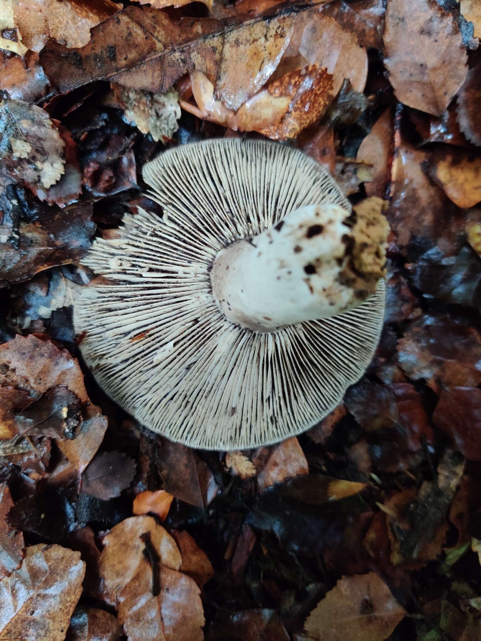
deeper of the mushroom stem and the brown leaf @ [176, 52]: The brown leaf.
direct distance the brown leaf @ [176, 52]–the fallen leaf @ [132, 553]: 16.4 centimetres.
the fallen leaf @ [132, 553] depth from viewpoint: 15.5 centimetres.
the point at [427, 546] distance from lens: 16.8 centimetres.
